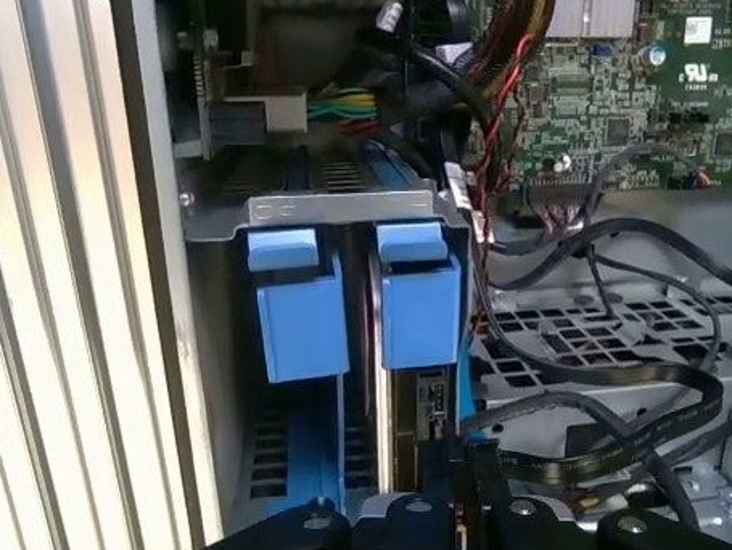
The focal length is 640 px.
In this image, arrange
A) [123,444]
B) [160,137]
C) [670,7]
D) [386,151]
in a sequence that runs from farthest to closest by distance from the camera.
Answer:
[123,444] > [670,7] > [386,151] > [160,137]

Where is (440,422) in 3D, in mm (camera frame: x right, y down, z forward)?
(21, 42, 181)

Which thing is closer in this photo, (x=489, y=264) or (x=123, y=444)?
(x=489, y=264)

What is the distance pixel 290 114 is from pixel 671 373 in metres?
0.18

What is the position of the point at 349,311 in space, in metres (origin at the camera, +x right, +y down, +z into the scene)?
(-0.004, 0.010, 0.174)

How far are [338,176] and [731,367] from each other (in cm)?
18.9

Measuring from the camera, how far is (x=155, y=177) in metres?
0.14

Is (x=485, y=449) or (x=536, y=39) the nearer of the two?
(x=485, y=449)

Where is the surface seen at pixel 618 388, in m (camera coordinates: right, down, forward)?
(0.101, 0.045, 0.248)

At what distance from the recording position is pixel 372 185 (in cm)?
17.7

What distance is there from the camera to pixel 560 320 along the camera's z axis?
0.31 metres

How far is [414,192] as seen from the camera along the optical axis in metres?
0.15

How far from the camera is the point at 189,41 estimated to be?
0.15 meters

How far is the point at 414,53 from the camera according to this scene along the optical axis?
0.667ft

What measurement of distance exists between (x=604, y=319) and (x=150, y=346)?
0.744ft

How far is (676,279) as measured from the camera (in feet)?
1.09

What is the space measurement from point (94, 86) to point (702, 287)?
0.32 meters

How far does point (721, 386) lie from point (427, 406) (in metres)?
0.14

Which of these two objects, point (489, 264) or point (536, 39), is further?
point (489, 264)

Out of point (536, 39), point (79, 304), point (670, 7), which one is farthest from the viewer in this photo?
point (79, 304)

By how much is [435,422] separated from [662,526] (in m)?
0.09

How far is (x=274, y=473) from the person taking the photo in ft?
0.79

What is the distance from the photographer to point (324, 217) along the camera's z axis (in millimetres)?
153
